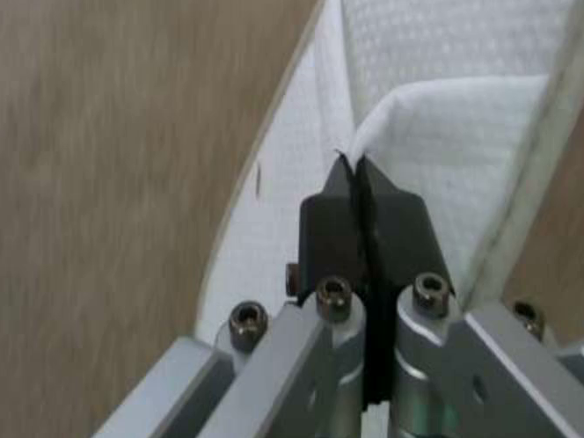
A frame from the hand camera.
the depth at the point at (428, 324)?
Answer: 3.5 in
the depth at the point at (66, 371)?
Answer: 10.7 in
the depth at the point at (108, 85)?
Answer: 13.1 in
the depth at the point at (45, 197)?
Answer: 12.7 in
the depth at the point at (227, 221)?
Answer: 10.0 in
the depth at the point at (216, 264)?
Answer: 9.8 in
